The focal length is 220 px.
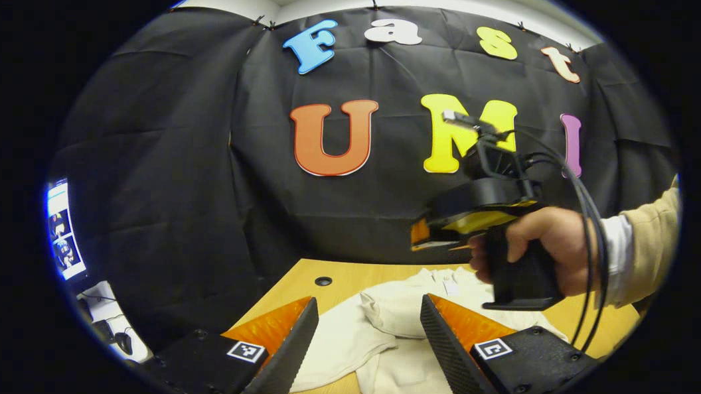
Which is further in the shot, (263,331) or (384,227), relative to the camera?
(384,227)

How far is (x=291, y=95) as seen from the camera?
0.67m

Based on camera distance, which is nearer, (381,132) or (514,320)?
(514,320)

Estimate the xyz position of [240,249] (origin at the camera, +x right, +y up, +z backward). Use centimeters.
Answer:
(-44.7, -22.5, -74.9)

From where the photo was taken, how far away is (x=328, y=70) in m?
0.64

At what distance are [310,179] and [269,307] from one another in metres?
0.45

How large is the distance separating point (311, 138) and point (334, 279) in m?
0.51

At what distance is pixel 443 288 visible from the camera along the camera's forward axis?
0.47 metres

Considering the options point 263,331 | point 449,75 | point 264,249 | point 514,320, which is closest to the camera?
point 263,331

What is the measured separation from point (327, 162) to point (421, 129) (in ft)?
1.01

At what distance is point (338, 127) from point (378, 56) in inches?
13.40

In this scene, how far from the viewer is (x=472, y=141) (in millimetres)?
536

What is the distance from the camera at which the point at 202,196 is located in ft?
2.08

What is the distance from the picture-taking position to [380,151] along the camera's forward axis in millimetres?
619

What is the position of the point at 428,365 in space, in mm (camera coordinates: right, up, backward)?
(121, -317, -227)

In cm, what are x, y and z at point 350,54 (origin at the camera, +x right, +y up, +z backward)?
(-1.7, 59.5, -61.0)

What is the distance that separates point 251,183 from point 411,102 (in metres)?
0.62

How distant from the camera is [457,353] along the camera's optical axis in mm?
59

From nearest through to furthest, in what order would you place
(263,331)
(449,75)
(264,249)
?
(263,331), (449,75), (264,249)

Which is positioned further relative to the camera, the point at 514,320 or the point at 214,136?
the point at 214,136

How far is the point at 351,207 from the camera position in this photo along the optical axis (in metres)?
0.66

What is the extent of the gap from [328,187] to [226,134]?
0.48m

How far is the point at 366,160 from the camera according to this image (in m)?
0.63
